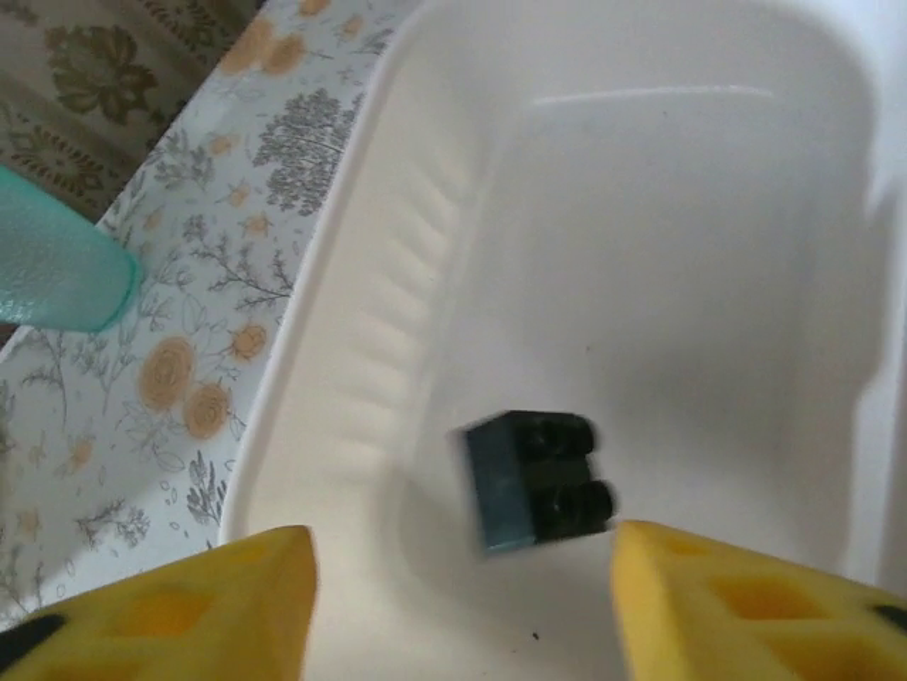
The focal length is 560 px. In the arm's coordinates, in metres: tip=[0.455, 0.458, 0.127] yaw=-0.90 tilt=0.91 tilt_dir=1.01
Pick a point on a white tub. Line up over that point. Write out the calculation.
White tub: at (612, 212)
Going straight down, the gripper lands at: (584, 559)
Error right in the picture ≈ 0.024 m
Error up in the picture ≈ 0.124 m
Picture right, in the arm's axes = (cos(yaw), sin(yaw)) = (cos(-0.90), sin(-0.90)) = (0.622, -0.783)
Picture up, in the arm's axes = (-sin(yaw), cos(yaw)) = (0.783, 0.622)
Move = error right · picture right + error up · picture up = 0.024 · (0.622, -0.783) + 0.124 · (0.783, 0.622) = (0.112, 0.058) m
New position = tip + move = (0.455, 0.458) + (0.112, 0.058) = (0.567, 0.516) m
Length of the move = √(0.112² + 0.058²) = 0.126 m
Lined up to begin with (within 0.02 m)? 0.126 ≥ 0.02, so no
